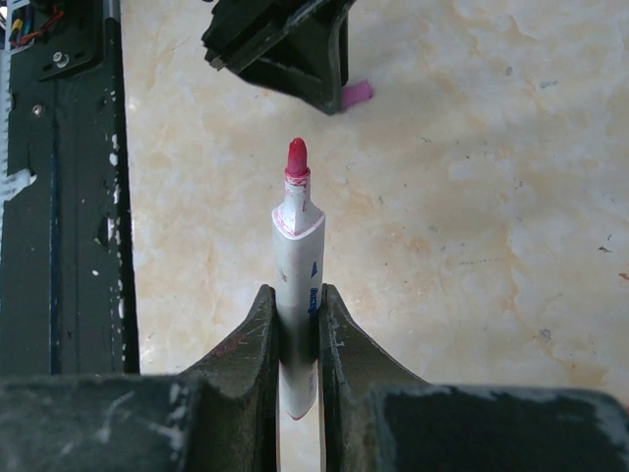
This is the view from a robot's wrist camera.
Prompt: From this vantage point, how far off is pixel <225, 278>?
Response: around 29.7 centimeters

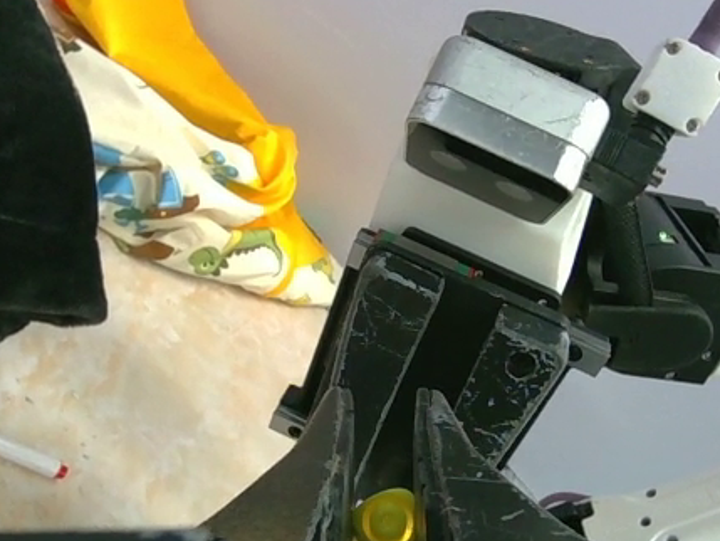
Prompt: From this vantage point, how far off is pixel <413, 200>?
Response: around 20.6 centimeters

